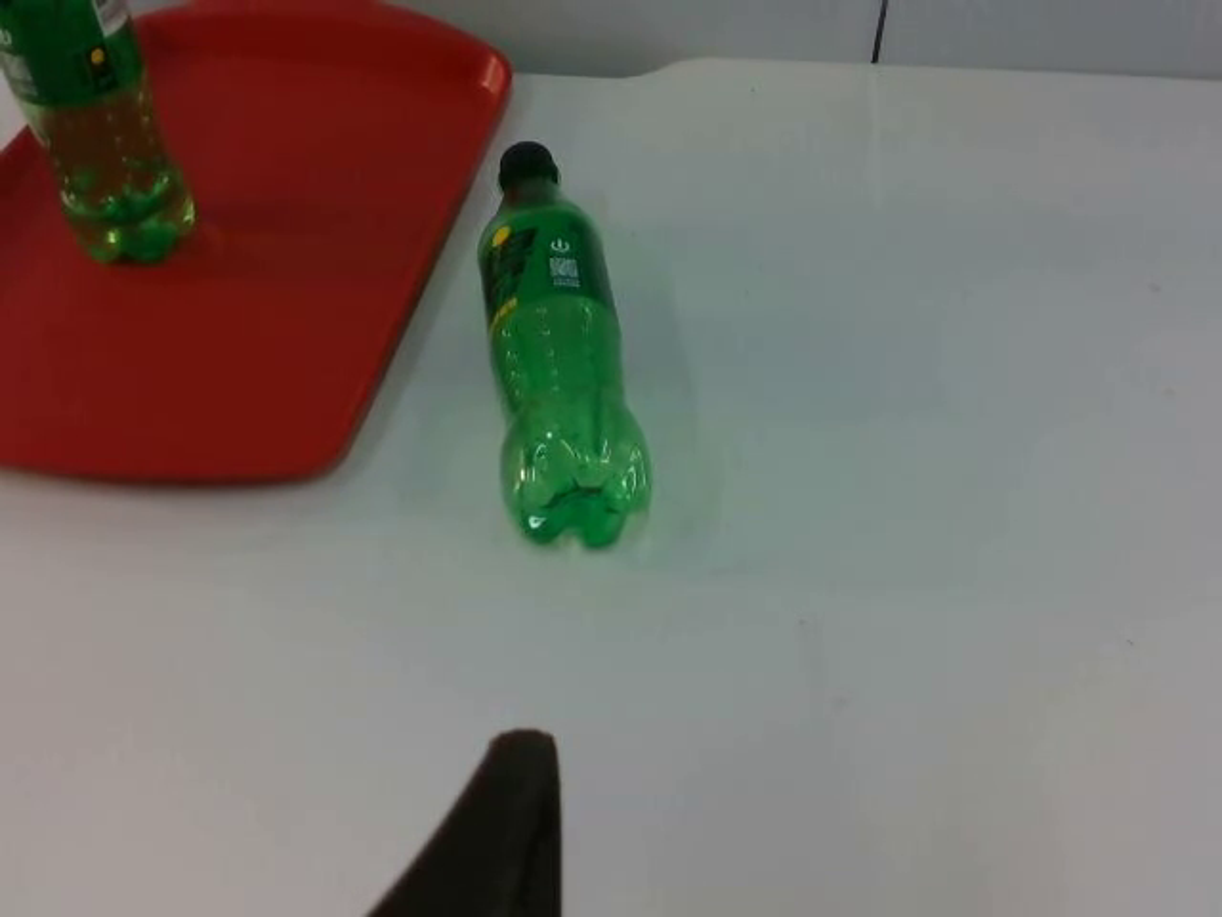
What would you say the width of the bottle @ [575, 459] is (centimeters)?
5.6cm
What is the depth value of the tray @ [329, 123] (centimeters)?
68.7cm
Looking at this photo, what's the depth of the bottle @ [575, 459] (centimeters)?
45.9cm
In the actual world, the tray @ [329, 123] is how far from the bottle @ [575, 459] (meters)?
0.341m
